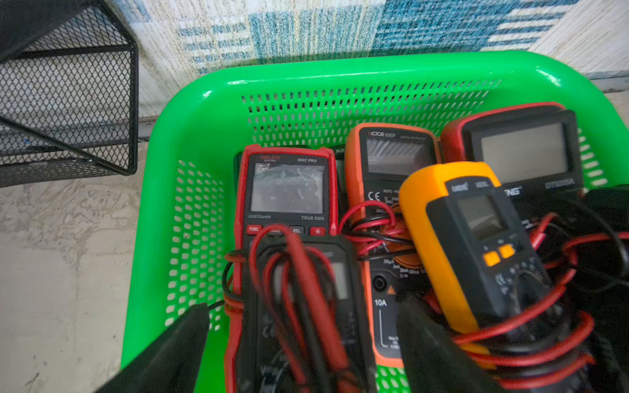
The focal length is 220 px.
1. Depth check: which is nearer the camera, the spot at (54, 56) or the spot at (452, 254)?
the spot at (452, 254)
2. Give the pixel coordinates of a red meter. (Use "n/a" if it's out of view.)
(287, 183)
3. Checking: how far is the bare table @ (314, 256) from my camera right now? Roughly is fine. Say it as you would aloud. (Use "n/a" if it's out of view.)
n/a
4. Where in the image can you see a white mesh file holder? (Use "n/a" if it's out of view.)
n/a
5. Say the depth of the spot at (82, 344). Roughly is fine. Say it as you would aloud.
twenty-one centimetres
